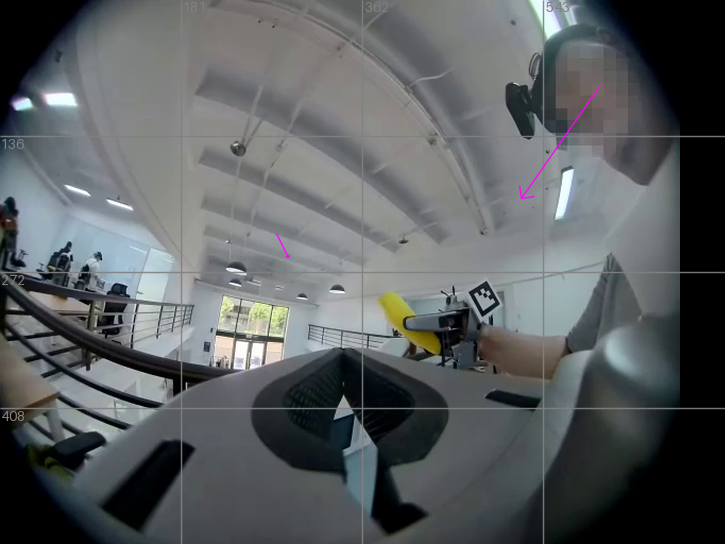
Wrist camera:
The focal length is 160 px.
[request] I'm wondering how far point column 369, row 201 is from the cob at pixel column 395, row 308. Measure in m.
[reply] 3.36 m
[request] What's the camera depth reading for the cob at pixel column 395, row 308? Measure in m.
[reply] 0.28 m
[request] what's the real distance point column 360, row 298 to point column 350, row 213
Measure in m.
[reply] 3.37 m
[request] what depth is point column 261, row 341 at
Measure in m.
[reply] 6.51 m
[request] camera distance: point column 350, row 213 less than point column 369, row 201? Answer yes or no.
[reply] no
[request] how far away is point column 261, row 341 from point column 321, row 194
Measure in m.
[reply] 6.66 m
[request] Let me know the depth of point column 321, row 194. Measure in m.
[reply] 3.19 m
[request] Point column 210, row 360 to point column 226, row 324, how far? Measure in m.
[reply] 1.84 m
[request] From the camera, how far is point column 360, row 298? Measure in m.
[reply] 6.00 m
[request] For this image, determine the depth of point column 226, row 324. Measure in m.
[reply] 6.09 m
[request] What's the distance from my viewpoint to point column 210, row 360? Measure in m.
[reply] 5.37 m
